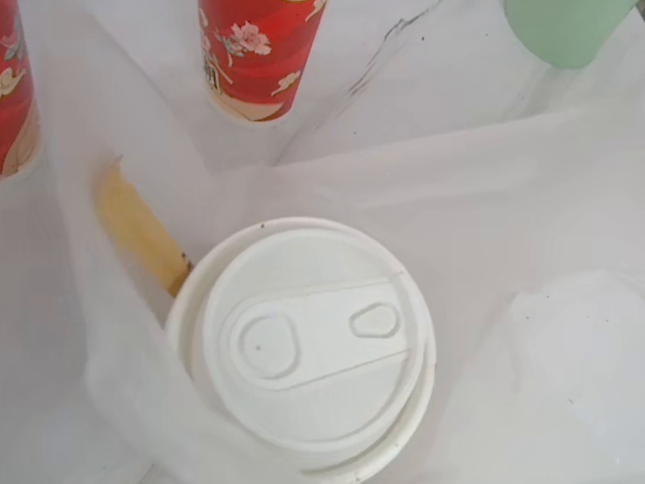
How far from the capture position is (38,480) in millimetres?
332

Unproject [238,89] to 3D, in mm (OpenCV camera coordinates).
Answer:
(-45, -87, 395)

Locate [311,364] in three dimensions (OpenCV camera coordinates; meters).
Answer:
(-0.001, 0.035, 0.184)

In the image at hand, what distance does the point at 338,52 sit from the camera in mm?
477

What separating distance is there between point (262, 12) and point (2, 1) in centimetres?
10.7

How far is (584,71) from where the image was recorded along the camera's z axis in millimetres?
529

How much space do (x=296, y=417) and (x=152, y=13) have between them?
13.93 inches

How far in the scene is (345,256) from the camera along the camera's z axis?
0.656ft

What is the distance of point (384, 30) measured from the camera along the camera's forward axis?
49.5 centimetres

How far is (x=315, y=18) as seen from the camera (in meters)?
0.350

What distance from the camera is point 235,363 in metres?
0.182

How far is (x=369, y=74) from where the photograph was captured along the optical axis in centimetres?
47.5

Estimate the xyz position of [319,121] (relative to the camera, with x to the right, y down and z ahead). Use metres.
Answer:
(0.004, -0.081, 0.448)

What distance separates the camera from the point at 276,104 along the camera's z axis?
0.410 metres

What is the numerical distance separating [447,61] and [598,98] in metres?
0.153
